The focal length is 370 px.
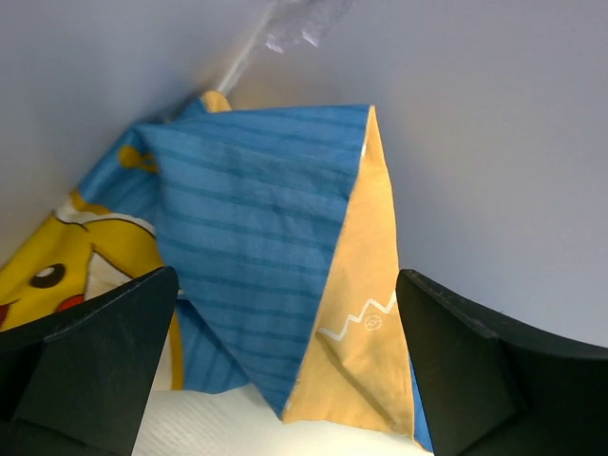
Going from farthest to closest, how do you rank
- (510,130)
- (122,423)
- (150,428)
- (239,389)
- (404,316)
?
(239,389)
(150,428)
(510,130)
(404,316)
(122,423)

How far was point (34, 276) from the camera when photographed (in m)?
0.187

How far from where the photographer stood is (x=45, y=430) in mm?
75

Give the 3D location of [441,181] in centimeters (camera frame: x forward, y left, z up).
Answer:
(20.6, -7.9, 2.9)

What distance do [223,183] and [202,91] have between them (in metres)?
0.087

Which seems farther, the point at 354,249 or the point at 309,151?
the point at 354,249

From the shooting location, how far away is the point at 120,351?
0.342 ft

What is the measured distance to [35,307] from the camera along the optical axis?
194 millimetres

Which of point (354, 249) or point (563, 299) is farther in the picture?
point (563, 299)

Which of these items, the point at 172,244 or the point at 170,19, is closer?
the point at 170,19

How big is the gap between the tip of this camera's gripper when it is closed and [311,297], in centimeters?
2.3

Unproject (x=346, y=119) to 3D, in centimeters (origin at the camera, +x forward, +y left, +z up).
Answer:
(16.1, -2.0, 5.0)

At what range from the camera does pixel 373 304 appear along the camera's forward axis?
20.4 centimetres

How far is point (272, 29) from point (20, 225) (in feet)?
0.511

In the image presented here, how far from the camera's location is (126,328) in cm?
10.8

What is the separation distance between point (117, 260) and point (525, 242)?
22.1 cm

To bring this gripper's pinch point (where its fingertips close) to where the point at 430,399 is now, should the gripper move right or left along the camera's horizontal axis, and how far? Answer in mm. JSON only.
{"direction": "right", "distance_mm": 45}

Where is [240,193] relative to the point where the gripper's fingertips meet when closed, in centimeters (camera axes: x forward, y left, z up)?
(0.3, 1.9, 3.4)

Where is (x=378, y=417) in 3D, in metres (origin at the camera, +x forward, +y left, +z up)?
(0.244, -0.052, -0.121)

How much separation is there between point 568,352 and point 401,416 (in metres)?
0.188

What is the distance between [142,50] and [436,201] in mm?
169

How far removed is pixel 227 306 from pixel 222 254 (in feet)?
0.080

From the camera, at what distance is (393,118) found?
19.6cm

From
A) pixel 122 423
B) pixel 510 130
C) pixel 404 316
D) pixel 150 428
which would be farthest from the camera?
pixel 150 428

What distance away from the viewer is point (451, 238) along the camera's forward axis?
9.13 inches

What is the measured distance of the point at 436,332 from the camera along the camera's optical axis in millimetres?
107

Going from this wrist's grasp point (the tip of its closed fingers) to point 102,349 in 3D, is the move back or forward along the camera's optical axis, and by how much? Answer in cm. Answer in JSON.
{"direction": "back", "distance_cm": 5.5}
